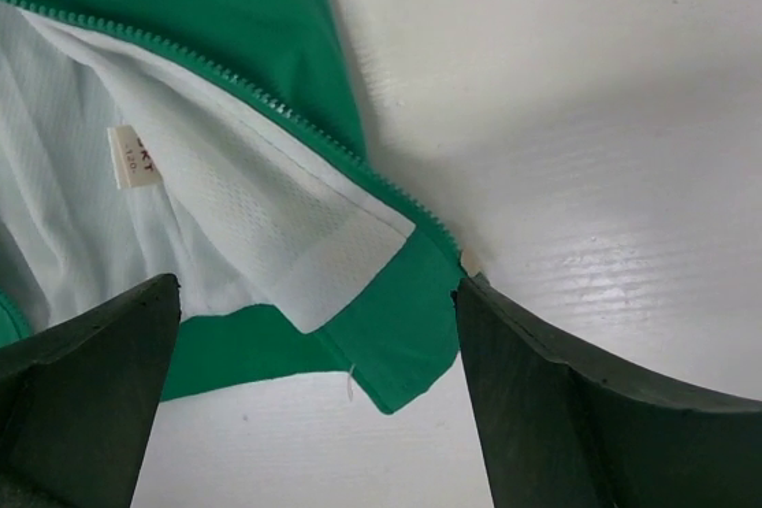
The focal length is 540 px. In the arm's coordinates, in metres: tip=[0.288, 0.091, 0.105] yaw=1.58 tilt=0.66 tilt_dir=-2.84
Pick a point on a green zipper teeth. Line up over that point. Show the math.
Green zipper teeth: at (115, 30)
Where the gripper would land: (354, 236)
Offset right in the image: about -0.088 m
Offset up in the image: about 0.075 m
Image right, in the arm's axes = (cos(yaw), sin(yaw)) = (cos(1.58), sin(1.58)) = (-0.009, 1.000)
Image up, in the arm's axes = (-sin(yaw), cos(yaw)) = (-1.000, -0.009)
Move = offset right * image right + offset up * image up = -0.088 * (-0.009, 1.000) + 0.075 * (-1.000, -0.009) = (-0.074, -0.089) m
Target = tip + move = (0.288, 0.091) + (-0.074, -0.089) = (0.214, 0.002) m
Distance to move = sqrt((-0.074)^2 + (-0.089)^2) = 0.116 m
Lined up before the move (within 0.02 m)? 0.116 >= 0.02, so no
